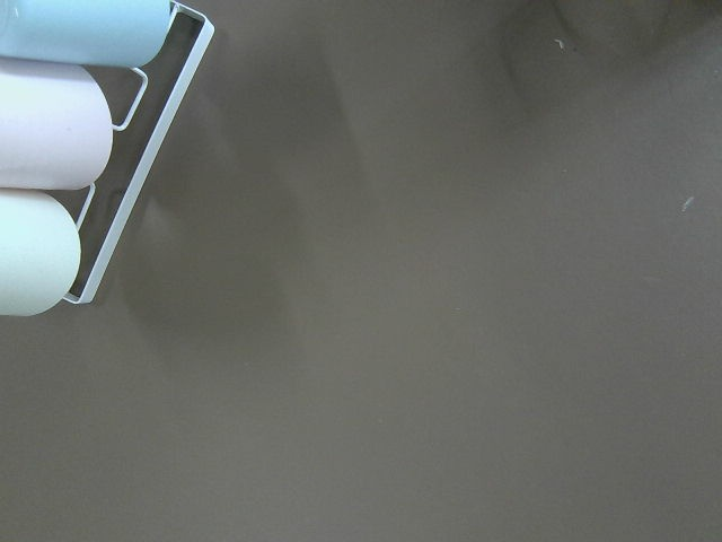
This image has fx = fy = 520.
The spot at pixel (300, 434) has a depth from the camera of 37 centimeters.
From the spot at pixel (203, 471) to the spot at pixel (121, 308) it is 13 centimeters.
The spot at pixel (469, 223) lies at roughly 35 centimeters from the camera.
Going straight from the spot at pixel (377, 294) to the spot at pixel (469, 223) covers 8 centimeters.
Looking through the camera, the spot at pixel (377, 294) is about 36 centimeters away.
